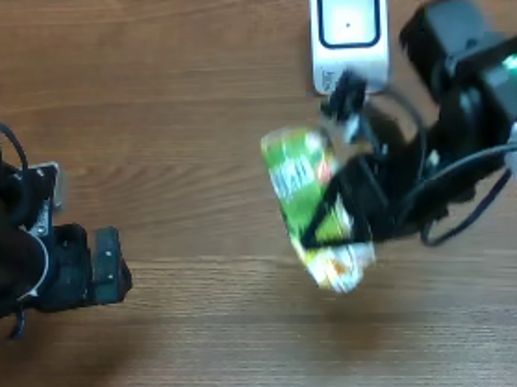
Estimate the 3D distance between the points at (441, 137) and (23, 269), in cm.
33.0
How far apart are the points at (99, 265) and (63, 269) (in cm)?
3.0
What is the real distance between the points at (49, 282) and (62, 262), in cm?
2.1
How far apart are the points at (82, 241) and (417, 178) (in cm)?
28.1
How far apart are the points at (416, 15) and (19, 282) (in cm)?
35.8
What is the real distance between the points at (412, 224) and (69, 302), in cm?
28.8
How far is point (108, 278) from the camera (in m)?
0.711
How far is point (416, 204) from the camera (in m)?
0.635
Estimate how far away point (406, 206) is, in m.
0.636
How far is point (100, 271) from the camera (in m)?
0.713
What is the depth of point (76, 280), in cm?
69.3
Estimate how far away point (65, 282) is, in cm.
69.4
